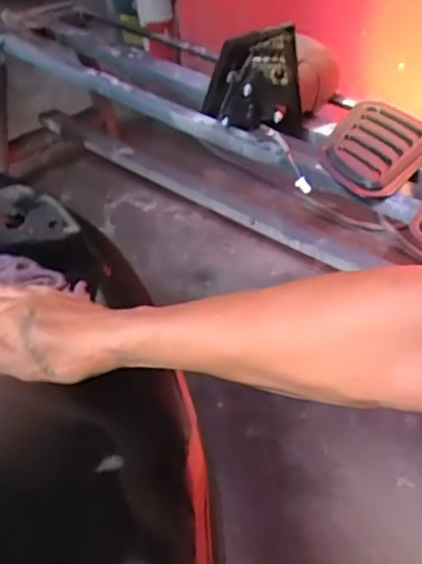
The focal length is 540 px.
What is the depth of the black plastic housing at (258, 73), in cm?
78.4
